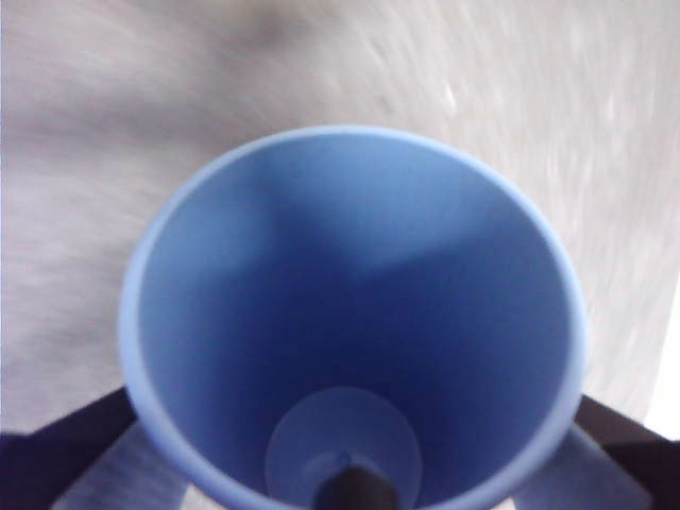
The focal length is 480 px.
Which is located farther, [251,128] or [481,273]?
[251,128]

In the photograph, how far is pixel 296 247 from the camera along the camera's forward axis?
0.366 feet

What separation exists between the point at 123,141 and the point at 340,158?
0.290 ft

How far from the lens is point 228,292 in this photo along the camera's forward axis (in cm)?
10.4

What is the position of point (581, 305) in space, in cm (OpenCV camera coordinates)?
(3.7, 0.8, 7.7)

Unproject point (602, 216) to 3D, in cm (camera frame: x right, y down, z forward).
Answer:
(23.0, -3.4, 43.6)

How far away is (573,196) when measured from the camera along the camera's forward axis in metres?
0.383

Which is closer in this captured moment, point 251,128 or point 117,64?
point 117,64

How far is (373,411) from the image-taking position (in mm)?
151

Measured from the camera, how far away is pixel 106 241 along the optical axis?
156 millimetres

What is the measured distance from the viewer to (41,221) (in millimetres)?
143

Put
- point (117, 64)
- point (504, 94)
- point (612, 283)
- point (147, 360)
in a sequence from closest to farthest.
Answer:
point (147, 360)
point (117, 64)
point (504, 94)
point (612, 283)

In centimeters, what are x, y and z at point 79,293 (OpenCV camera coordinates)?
(-8.7, 1.3, 15.5)

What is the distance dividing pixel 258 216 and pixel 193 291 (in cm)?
2.0

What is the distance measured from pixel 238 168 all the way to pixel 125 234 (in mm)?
89

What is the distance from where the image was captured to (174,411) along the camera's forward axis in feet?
0.234

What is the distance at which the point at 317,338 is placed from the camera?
137mm

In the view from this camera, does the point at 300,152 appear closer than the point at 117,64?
Yes

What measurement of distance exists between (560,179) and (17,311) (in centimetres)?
34.5

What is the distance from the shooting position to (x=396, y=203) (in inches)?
4.13

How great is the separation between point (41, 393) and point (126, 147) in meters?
0.084

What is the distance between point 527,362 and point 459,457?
35 millimetres

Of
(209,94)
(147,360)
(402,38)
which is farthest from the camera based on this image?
(402,38)
